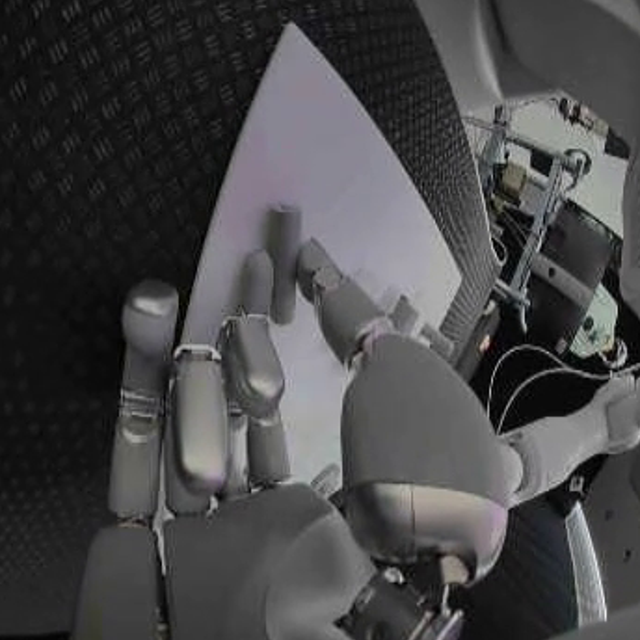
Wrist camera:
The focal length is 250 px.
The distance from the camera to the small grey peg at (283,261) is 12.4 centimeters.
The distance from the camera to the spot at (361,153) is 13.6 centimeters.
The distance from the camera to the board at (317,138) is 11.3 centimeters.
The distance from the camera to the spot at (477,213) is 32.3 centimeters.
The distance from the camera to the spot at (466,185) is 25.7 centimeters.
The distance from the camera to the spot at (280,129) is 9.9 centimeters.
